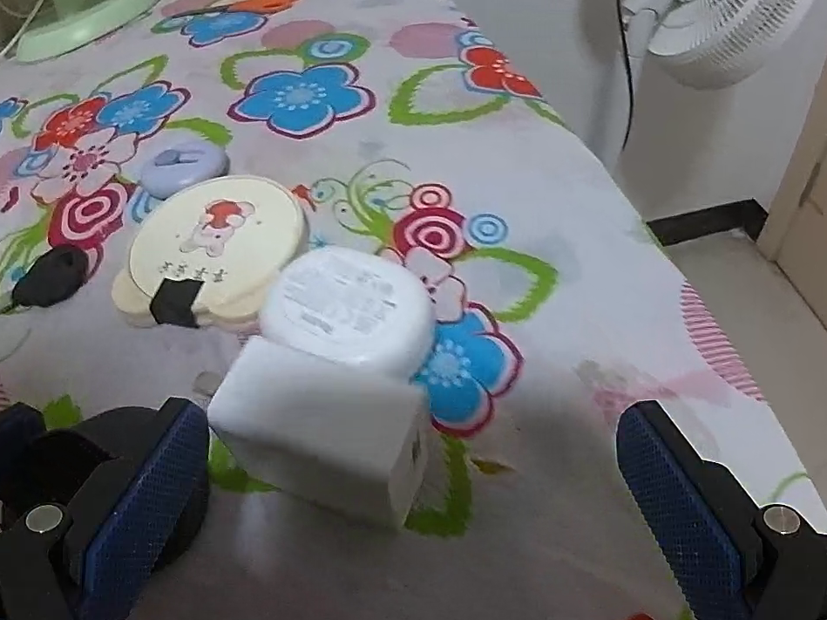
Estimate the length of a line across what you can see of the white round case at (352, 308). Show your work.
Actual size ≈ 5.1 cm
Edge pixels: (275, 283), (433, 335)
Size in pixels = √((433 − 275)² + (335 − 283)²) = 166 px
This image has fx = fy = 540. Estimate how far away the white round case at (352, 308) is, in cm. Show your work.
Distance from the camera = focal length × actual size ÷ size in pixels = 540 × 5.1 ÷ 166 = 16.6 cm
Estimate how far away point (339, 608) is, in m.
0.11
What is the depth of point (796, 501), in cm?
11.6
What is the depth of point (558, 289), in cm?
18.1
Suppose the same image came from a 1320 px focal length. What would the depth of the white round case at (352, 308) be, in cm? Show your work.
Distance from the camera = focal length × actual size ÷ size in pixels = 1320 × 5.1 ÷ 166 = 40.6 cm
